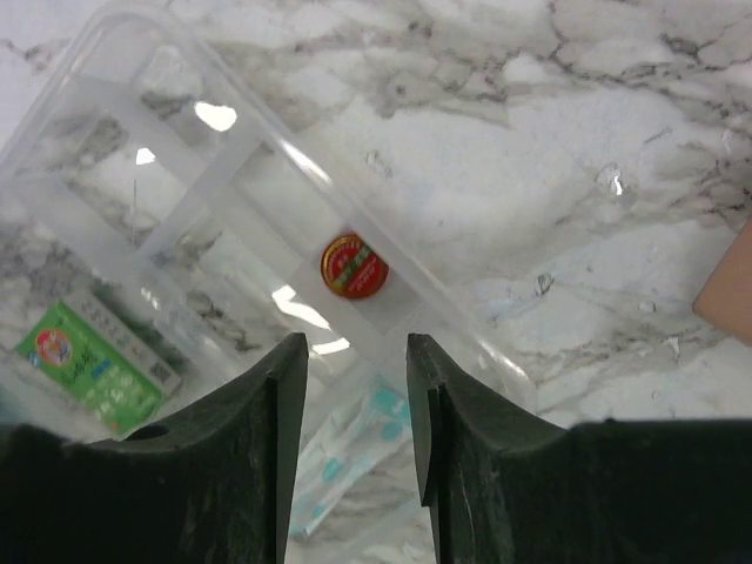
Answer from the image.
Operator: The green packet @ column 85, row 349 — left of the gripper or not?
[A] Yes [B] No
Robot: A
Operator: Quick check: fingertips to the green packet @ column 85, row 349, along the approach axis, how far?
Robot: 1.6 cm
